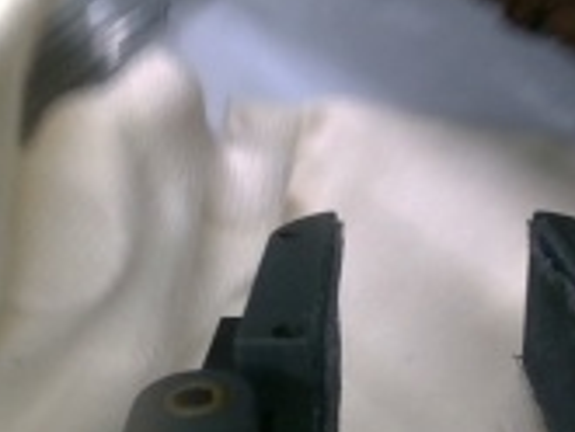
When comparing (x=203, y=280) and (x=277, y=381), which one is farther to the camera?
(x=203, y=280)

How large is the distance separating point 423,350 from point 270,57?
0.222 feet

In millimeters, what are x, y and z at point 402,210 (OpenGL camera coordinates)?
(21, 1, -133)

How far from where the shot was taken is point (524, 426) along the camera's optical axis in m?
0.112

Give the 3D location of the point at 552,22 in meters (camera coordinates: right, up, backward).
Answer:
(0.050, 0.036, -0.138)

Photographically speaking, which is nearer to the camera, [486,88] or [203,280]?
[203,280]

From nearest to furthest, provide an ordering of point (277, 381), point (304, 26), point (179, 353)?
point (277, 381)
point (179, 353)
point (304, 26)

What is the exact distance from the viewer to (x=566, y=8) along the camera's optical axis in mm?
133

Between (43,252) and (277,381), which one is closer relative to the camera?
(277,381)

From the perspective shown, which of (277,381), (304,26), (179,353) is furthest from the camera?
(304,26)

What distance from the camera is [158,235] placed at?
0.386ft

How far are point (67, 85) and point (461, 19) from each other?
7.9cm

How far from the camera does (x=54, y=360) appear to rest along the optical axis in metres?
0.110

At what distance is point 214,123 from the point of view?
0.454ft

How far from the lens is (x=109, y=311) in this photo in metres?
0.112

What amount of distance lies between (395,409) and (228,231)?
0.038 metres

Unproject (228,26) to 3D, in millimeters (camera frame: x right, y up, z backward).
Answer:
(-12, 39, -159)

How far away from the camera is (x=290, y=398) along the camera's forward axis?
0.070 m

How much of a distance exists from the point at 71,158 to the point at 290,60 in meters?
0.050

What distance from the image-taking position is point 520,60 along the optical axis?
144 mm

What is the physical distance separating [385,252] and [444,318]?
16 millimetres

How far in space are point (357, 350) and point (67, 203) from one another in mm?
50

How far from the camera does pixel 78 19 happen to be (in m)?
0.163
